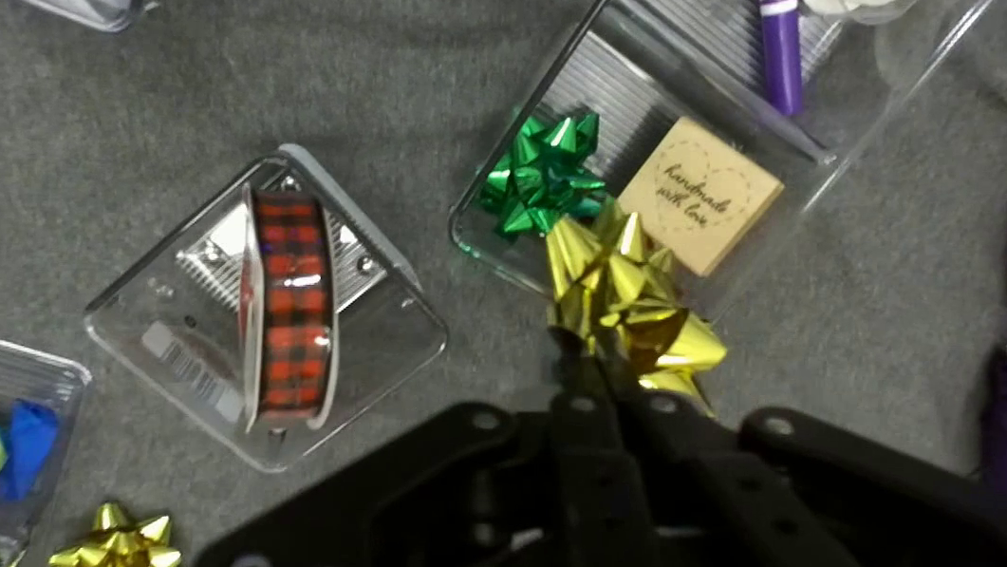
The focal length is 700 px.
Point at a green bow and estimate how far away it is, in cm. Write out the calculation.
Pixel: (540, 178)
Opposite edges: (486, 182), (588, 170)
Apparent size = √((588 − 486)² + (182 − 170)²) = 103 px
Physical size ≈ 4.6 cm
Depth = focal length × physical size / apparent size = 700 × 4.6 / 103 = 31.3 cm
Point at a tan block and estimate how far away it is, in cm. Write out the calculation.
Pixel: (700, 198)
Opposite edges: (649, 156), (745, 234)
Apparent size = √((745 − 649)² + (234 − 156)²) = 124 px
Physical size ≈ 5.3 cm
Depth = focal length × physical size / apparent size = 700 × 5.3 / 124 = 29.9 cm
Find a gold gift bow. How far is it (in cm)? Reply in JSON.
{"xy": [637, 300], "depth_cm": 15.9}
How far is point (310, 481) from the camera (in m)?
0.388
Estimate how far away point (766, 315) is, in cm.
36.5
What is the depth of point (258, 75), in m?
0.301
